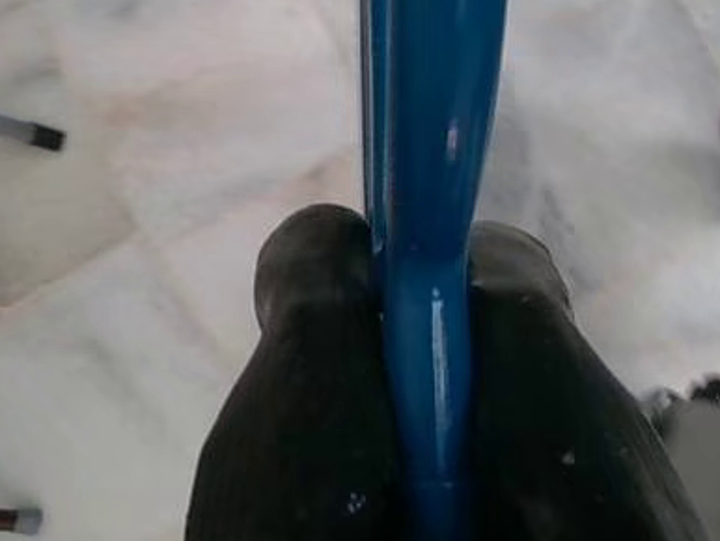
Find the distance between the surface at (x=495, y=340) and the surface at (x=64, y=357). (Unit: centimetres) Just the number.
78.6
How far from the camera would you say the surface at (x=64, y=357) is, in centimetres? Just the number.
78.3
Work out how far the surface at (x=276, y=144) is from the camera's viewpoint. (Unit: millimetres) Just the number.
753
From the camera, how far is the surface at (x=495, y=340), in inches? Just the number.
2.7
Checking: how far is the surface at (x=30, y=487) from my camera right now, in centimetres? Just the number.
79.5
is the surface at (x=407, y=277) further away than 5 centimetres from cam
Yes
